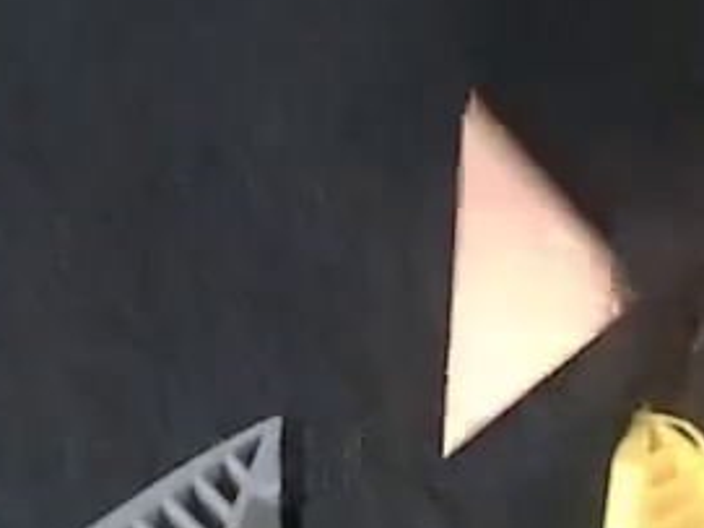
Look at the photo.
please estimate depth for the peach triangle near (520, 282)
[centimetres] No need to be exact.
approximately 16 centimetres

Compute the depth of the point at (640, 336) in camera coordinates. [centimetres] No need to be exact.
approximately 16 centimetres

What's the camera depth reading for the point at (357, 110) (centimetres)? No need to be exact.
approximately 16 centimetres

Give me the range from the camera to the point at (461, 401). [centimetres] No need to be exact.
approximately 16 centimetres

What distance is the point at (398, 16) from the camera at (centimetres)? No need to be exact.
approximately 16 centimetres

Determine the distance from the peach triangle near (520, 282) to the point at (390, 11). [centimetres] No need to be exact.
approximately 4 centimetres

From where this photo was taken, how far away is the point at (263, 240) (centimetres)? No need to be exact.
approximately 17 centimetres

